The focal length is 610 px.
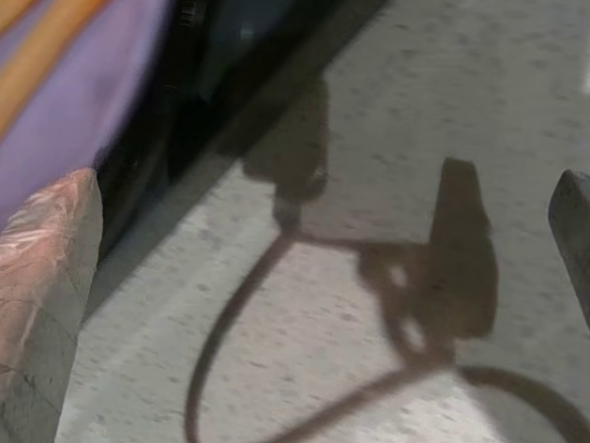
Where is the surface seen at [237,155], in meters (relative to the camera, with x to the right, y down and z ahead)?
(-0.022, -0.025, 0.229)

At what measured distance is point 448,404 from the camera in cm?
21.6

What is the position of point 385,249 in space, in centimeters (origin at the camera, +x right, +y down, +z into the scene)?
(3.2, 1.0, 21.7)

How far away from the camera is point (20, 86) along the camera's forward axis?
0.18 metres

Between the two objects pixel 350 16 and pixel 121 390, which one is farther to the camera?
pixel 121 390

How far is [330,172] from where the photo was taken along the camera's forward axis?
220 millimetres

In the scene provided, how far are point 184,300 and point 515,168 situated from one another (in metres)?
0.14

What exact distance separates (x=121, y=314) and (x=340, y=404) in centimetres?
10.0

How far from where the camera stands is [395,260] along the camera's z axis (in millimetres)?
217

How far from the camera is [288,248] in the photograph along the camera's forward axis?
230mm

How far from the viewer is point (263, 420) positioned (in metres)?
0.24

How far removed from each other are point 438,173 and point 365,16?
0.190 ft

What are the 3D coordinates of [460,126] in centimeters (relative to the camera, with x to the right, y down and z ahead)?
(5.4, -3.1, 20.3)

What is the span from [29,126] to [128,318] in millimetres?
106

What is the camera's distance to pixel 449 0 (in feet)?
0.65

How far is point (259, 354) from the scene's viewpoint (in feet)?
0.79

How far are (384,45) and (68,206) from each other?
13.2cm

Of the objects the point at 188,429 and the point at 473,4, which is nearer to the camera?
the point at 473,4

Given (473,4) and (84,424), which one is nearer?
(473,4)

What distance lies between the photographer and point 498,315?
206 millimetres

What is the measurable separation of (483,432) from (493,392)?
0.01 m
